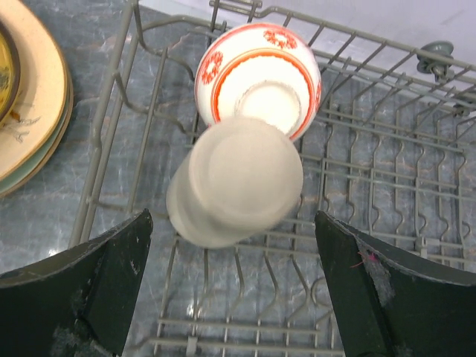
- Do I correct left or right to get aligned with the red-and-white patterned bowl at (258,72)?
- Right.
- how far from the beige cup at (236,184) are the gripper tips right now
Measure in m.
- Roughly 0.02 meters.
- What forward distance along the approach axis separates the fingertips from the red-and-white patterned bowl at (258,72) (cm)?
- 11 centimeters ahead.
